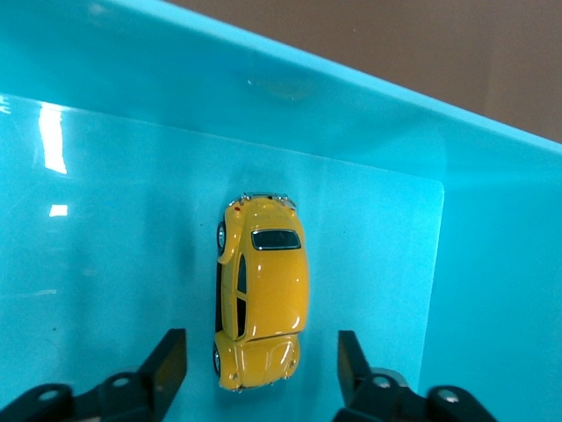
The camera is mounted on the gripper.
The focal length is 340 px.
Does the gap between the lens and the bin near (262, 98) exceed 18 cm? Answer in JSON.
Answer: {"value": false}
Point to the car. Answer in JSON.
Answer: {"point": [262, 295]}
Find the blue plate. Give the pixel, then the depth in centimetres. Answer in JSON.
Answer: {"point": null, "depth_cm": null}
